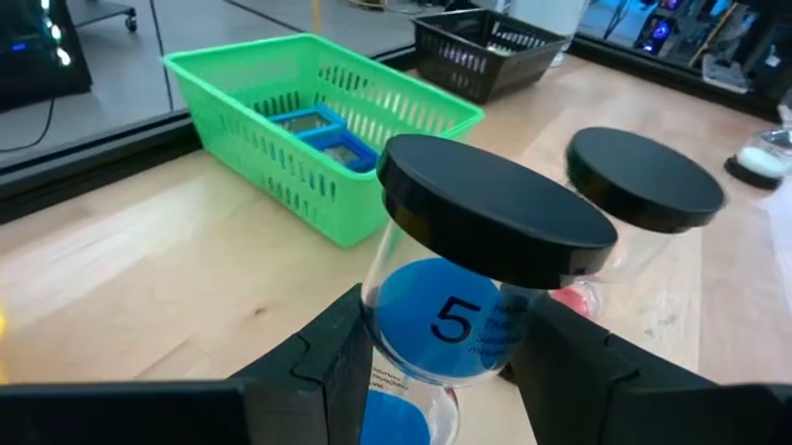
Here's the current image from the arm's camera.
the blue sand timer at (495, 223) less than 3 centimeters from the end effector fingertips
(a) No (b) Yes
(a) No
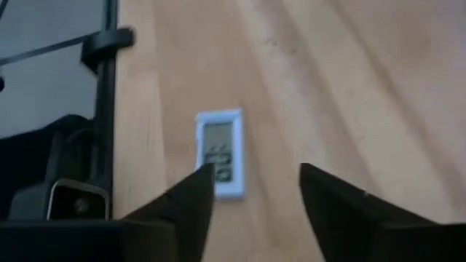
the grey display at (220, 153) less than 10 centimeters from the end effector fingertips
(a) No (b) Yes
(b) Yes
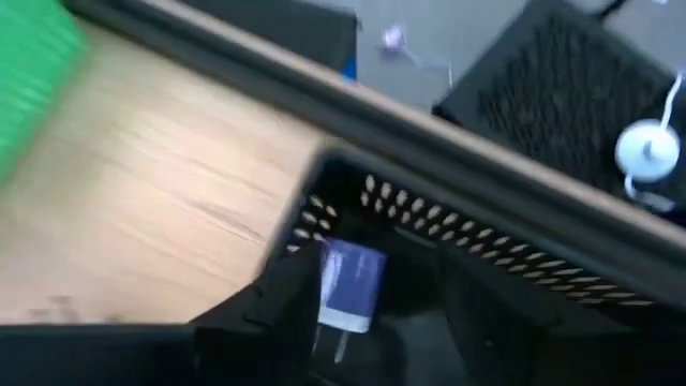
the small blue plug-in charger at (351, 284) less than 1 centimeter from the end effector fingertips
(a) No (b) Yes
(a) No
